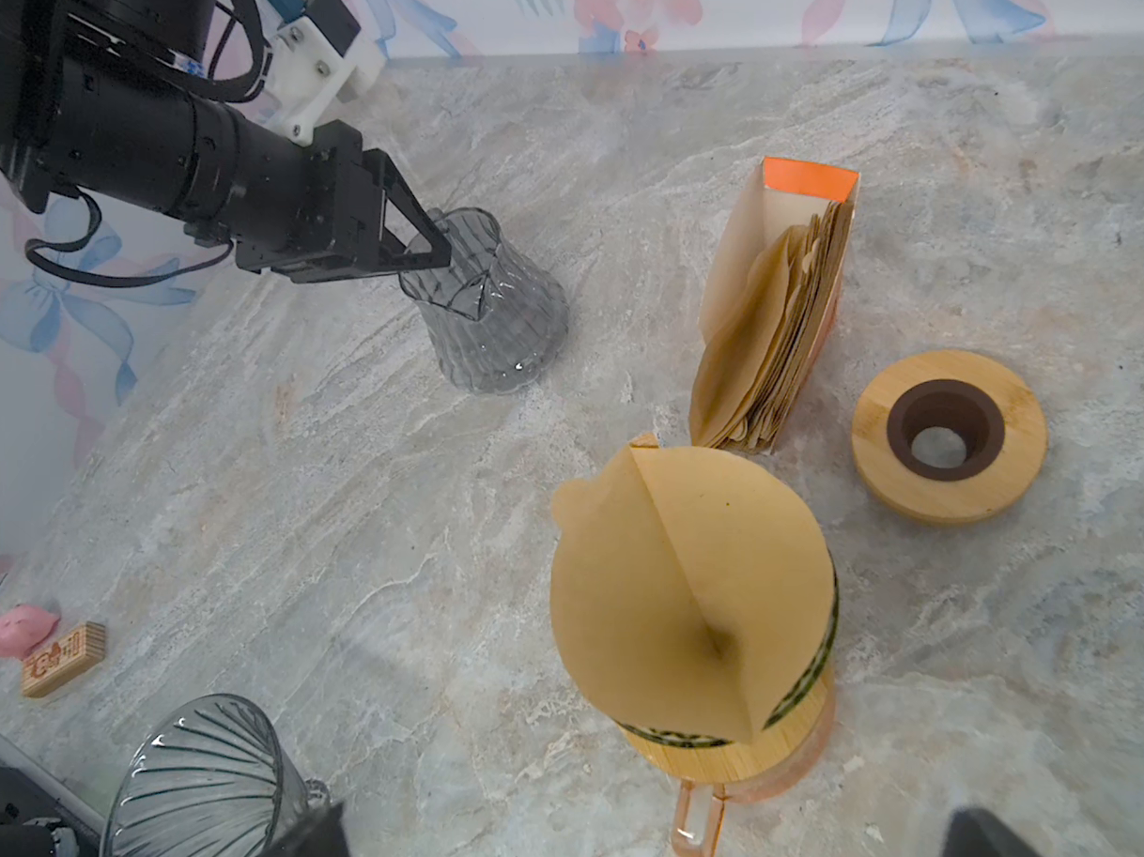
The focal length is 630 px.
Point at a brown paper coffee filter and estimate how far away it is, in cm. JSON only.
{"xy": [692, 571], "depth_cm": 26.0}
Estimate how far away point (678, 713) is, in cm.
19.4
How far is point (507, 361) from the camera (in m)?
0.46
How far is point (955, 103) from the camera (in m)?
0.48
